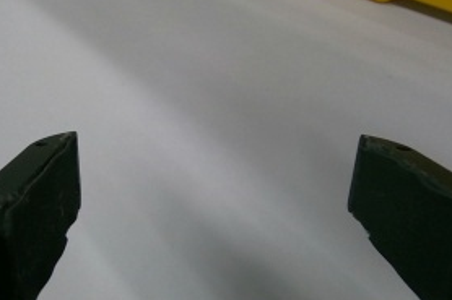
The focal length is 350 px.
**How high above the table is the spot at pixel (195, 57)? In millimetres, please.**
approximately 0 mm

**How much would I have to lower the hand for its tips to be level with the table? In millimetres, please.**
approximately 40 mm

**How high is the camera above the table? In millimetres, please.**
approximately 138 mm

